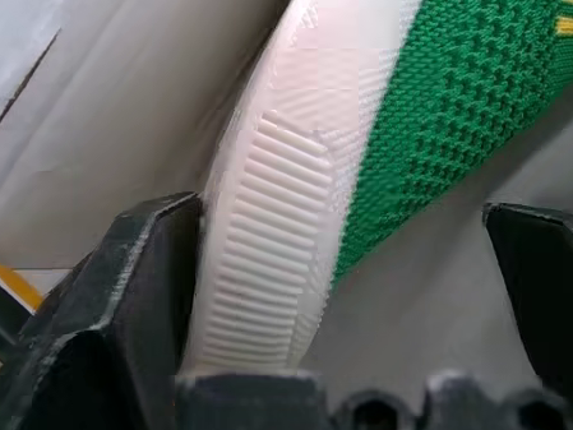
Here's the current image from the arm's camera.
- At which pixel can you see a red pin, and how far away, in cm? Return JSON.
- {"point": null, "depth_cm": null}
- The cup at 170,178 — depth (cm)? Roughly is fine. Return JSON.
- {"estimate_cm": null}
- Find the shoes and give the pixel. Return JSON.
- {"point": [342, 177]}
